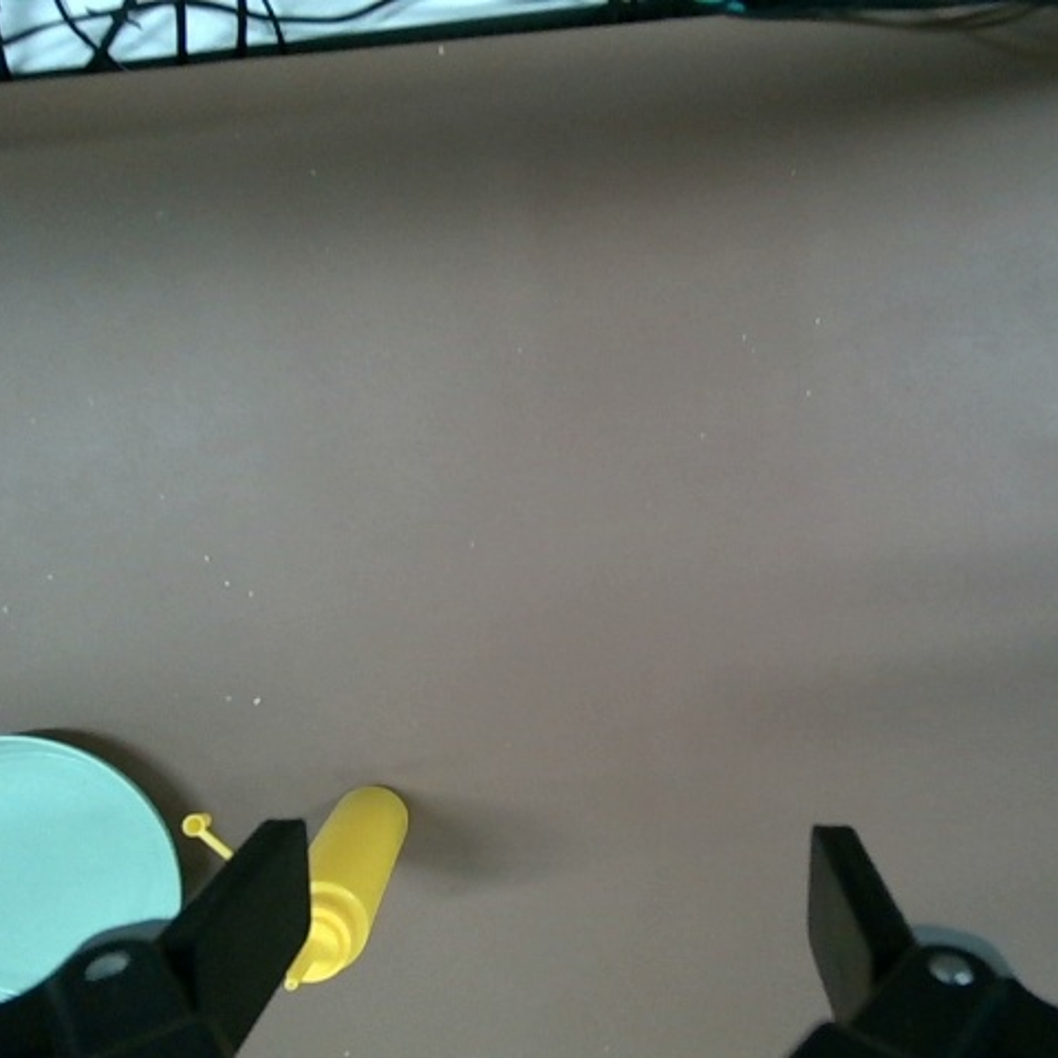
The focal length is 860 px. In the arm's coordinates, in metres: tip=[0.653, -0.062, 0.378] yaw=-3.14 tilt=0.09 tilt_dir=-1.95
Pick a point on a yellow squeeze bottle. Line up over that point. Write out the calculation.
Yellow squeeze bottle: at (358, 847)
Spot straight below the gripper: (583, 605)
Error right in the picture ≈ -0.124 m
Error up in the picture ≈ -0.121 m
Picture right, in the arm's axes = (cos(yaw), sin(yaw)) = (cos(-3.14), sin(-3.14)) = (-1.000, -0.002)
Picture up, in the arm's axes = (-sin(yaw), cos(yaw)) = (0.002, -1.000)
Move = error right · picture right + error up · picture up = -0.124 · (-1.000, -0.002) + (-0.121) · (0.002, -1.000) = (0.124, 0.121) m
Target = tip + move = (0.653, -0.062) + (0.124, 0.121) = (0.777, 0.059) m
Length of the move = √(0.124² + 0.121²) = 0.173 m
Lined up already (within 0.02 m)? 0.173 ≥ 0.02, so no
